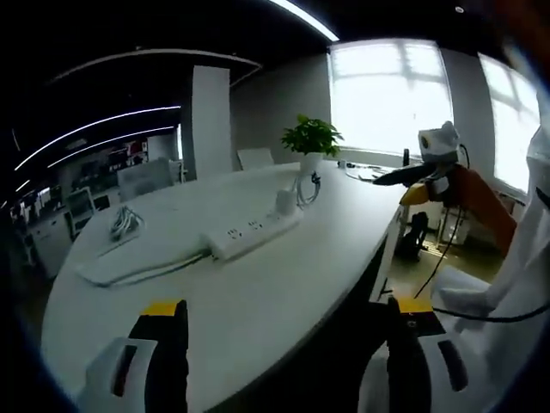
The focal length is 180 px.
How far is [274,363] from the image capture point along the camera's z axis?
119 millimetres

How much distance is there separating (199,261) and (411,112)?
2524 mm

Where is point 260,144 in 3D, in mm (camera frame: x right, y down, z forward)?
(-427, -1402, 3300)

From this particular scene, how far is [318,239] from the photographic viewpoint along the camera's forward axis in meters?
0.322

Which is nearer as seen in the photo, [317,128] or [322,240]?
[322,240]

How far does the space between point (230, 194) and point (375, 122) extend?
2.216m

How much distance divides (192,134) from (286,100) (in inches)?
64.72

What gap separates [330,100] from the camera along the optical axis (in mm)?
2146

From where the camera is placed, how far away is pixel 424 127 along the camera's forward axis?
1.490 meters

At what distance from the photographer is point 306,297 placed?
0.195 m

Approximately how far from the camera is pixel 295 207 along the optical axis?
381mm

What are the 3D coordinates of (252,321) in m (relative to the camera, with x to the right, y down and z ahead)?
(-0.032, 0.109, 0.165)

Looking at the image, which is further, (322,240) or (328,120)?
(328,120)

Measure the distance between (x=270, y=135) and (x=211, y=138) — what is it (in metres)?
1.054

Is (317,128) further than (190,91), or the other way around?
(190,91)

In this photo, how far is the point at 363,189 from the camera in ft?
2.143

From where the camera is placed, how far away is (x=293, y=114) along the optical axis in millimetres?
2622
